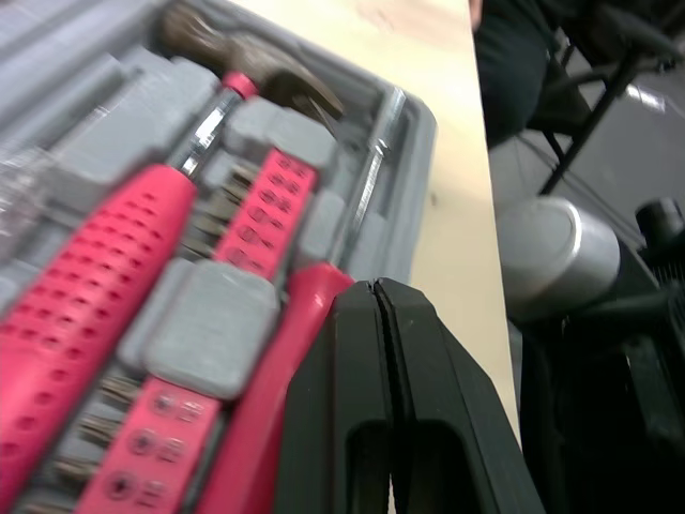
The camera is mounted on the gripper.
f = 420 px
Between the spot at pixel (191, 184) and the spot at pixel (340, 166), which is at greater depth?
Answer: spot at pixel (340, 166)
Between the spot at pixel (243, 244) and the spot at pixel (647, 413), which is at greater depth?
Answer: spot at pixel (647, 413)
Between the spot at pixel (61, 174) and the spot at pixel (597, 311), which is at greater depth?
Answer: spot at pixel (597, 311)
Depth reading at the spot at pixel (298, 44)? Measure in inches. Digits only.
Answer: 6.3
Next, the distance between the spot at pixel (597, 311) and the spot at pixel (340, 166). Measure in inches. Digits only.
Answer: 7.2
